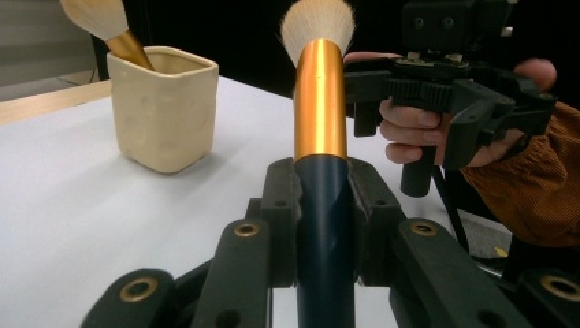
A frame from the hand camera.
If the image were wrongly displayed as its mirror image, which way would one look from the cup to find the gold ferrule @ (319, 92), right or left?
left
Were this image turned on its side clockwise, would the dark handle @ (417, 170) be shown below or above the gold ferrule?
below
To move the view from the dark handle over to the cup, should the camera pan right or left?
left
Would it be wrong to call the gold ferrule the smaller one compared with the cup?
no
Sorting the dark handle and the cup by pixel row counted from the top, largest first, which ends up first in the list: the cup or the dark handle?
the dark handle
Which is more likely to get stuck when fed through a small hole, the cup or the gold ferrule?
the cup
